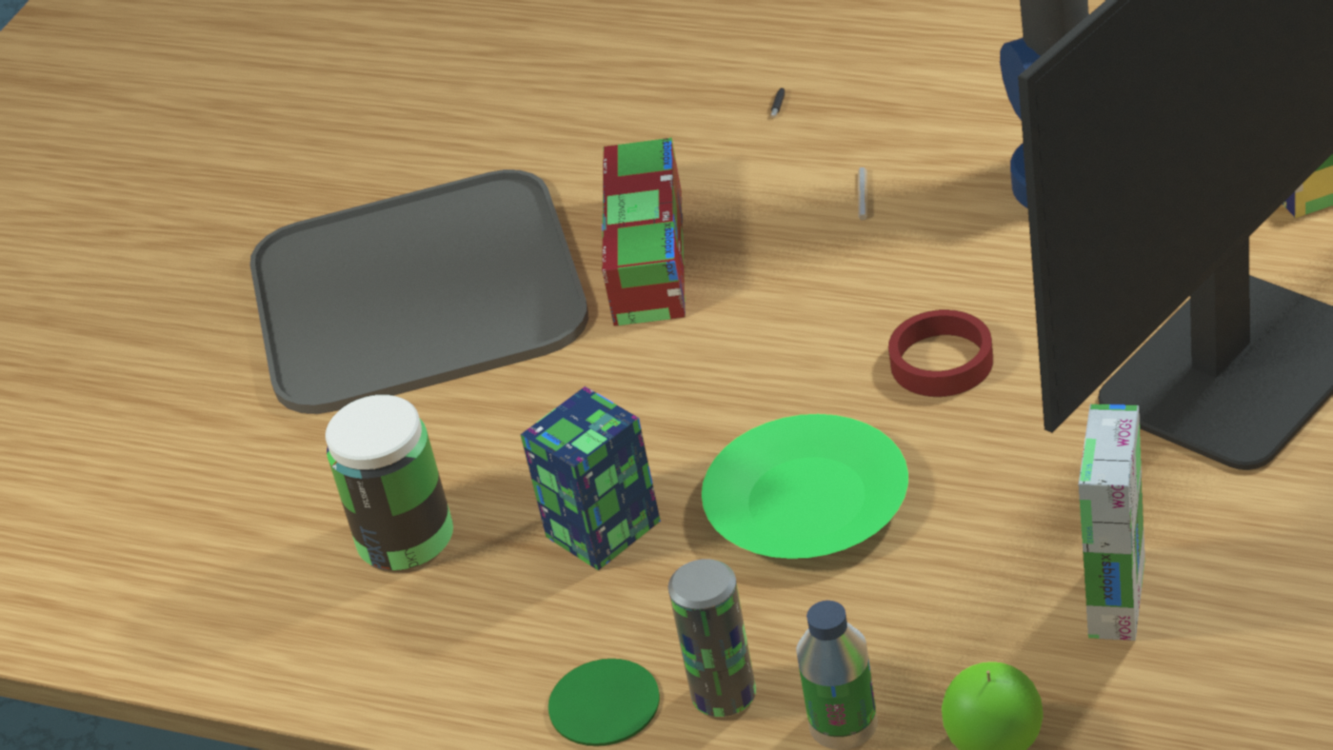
Query: What's the front-to-back distance from the coaster near 604,701 to the tray near 415,291, relative to the camera (meters)? A rough figure will do.
Result: 0.4 meters
Query: Do you think the point at 398,489 or the point at 1094,5 is closer to the camera?
Result: the point at 398,489
Query: How far is it from the point at 925,375 over to the coaster near 604,701 (meters)? A rough figure will do.
Result: 0.4 meters
